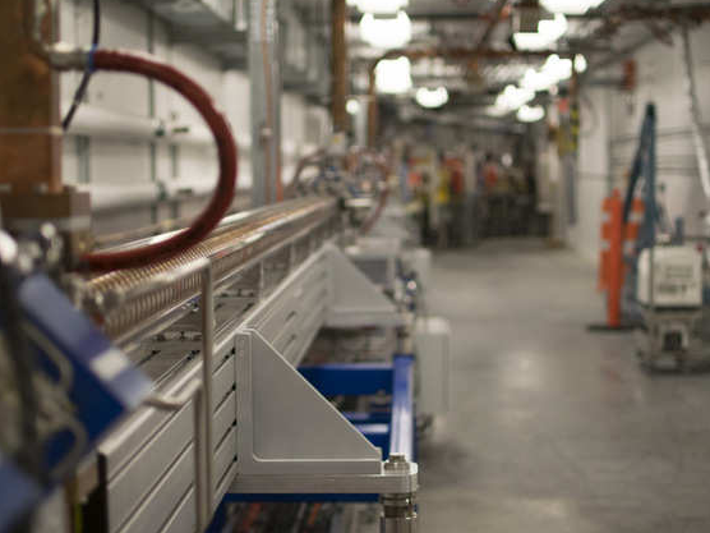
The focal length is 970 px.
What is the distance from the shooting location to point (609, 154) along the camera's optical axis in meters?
12.6

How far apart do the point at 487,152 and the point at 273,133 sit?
54.9ft

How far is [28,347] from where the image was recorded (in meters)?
0.72

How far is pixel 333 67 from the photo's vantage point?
18.9 feet

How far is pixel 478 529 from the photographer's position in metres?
3.44

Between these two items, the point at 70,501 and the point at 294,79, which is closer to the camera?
the point at 70,501

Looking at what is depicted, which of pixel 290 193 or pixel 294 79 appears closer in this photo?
pixel 290 193

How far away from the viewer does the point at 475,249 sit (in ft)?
51.1

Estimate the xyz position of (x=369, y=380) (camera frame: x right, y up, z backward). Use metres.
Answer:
(0.05, -0.38, -3.22)

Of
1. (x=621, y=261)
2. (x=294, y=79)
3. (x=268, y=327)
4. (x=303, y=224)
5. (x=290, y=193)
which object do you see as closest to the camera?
(x=268, y=327)

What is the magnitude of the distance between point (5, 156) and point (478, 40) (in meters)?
8.97

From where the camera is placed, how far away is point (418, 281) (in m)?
6.41

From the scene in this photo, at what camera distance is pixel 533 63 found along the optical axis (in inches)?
432

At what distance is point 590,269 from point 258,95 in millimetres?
8946

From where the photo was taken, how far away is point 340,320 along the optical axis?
3.78 m

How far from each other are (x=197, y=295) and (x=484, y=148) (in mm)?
20484

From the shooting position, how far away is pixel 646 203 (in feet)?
22.7

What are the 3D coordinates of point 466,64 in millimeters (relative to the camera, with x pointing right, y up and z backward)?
(1208, 2181, -10472)

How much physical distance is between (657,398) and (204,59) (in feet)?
12.9

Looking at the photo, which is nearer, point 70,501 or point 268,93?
point 70,501

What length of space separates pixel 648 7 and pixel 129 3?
404cm

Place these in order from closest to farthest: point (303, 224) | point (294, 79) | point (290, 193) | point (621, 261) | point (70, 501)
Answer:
point (70, 501)
point (303, 224)
point (290, 193)
point (621, 261)
point (294, 79)

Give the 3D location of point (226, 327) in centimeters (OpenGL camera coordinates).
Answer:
(-25, -12, -187)
